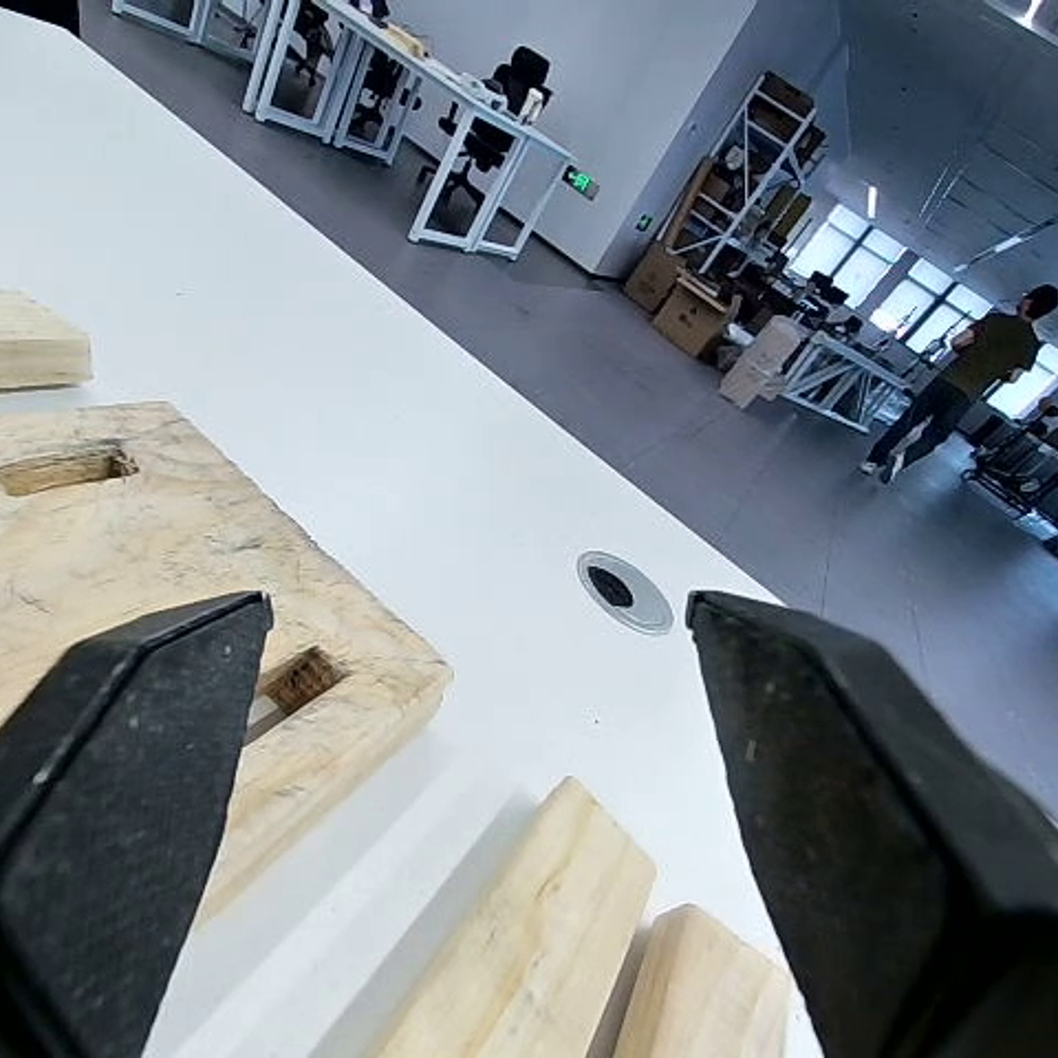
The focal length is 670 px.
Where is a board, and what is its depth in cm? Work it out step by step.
Location: (521, 979)
Opposite edges: (470, 913), (605, 1004)
Span in pixels = √((605 - 470)² + (1004 - 913)²) = 163 px
Actual span ≈ 3.5 cm
Depth = focal length × actual span / span in pixels = 670 × 3.5 / 163 = 14.4 cm
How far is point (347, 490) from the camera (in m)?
0.28
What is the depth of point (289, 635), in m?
0.17
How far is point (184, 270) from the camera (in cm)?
35.7
